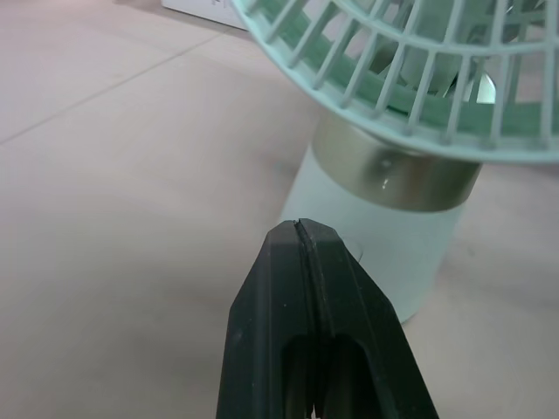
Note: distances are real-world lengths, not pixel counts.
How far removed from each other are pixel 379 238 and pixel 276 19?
0.268ft

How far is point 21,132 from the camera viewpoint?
0.222 metres

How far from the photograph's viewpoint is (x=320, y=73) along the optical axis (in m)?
0.084

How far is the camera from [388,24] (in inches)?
2.89

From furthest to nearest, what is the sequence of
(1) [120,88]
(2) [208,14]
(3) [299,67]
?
1. (2) [208,14]
2. (1) [120,88]
3. (3) [299,67]

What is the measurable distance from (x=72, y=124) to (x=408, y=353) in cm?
26.5

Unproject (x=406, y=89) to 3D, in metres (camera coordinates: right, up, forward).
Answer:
(0.031, 0.030, 0.083)

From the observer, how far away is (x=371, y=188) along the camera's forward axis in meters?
0.120

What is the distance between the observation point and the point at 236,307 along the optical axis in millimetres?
66

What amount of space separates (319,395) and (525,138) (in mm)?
69

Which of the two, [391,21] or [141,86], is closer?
[391,21]

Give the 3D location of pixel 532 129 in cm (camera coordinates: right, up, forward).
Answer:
(5.5, 1.8, 7.2)

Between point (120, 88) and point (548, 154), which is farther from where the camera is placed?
point (120, 88)

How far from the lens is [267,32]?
0.283 ft

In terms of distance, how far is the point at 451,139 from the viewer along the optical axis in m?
0.078

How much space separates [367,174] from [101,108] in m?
0.232

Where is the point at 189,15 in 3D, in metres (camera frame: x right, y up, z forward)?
(-0.123, 0.266, 0.455)

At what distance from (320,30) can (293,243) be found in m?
0.052

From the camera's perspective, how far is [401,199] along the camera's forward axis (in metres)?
0.119

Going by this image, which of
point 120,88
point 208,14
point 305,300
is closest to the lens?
point 305,300

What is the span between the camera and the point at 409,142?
8.0cm

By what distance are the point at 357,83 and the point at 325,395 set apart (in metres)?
0.069

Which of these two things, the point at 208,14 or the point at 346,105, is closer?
the point at 346,105
